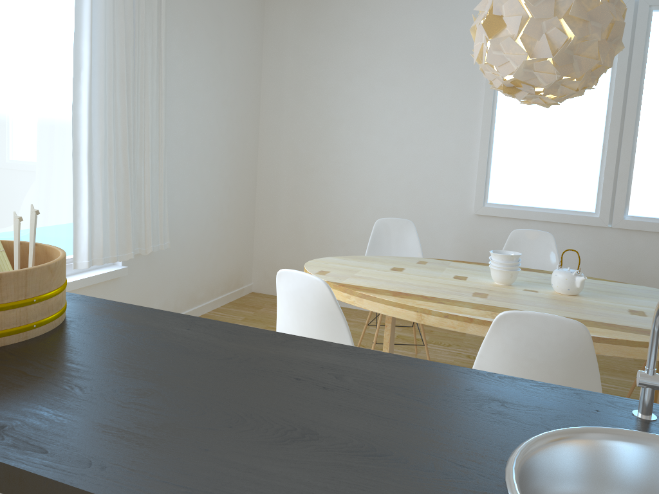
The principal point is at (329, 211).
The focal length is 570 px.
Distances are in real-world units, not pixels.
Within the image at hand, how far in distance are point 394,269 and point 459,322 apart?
31.5 inches

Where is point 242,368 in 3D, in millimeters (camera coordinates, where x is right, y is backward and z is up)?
(-155, -1011, -280)

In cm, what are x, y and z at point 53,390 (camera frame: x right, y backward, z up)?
(-43, -88, -28)

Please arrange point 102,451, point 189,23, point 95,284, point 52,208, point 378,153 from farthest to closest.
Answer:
point 378,153
point 189,23
point 95,284
point 52,208
point 102,451

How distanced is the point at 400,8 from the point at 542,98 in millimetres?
2261

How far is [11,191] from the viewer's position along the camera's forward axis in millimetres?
2810

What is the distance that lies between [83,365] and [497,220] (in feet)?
12.3

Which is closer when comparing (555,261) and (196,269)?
(555,261)

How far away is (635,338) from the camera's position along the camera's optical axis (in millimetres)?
2059

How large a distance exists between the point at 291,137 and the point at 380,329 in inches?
69.8

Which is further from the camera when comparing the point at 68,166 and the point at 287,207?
the point at 287,207

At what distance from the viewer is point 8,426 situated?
2.52 feet

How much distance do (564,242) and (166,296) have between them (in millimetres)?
2872

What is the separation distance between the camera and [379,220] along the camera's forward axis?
3.76 m

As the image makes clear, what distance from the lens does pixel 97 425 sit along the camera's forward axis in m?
0.79

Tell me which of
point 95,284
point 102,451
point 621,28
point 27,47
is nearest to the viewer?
point 102,451

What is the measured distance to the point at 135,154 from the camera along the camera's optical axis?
335 cm

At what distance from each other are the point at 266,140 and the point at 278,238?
86cm

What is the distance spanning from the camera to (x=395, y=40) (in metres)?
4.47

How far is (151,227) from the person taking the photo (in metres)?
3.50

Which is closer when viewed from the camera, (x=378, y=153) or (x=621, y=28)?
(x=621, y=28)

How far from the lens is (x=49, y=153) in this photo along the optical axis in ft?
9.85

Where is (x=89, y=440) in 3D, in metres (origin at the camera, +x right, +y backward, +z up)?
(-0.32, -0.75, -0.30)
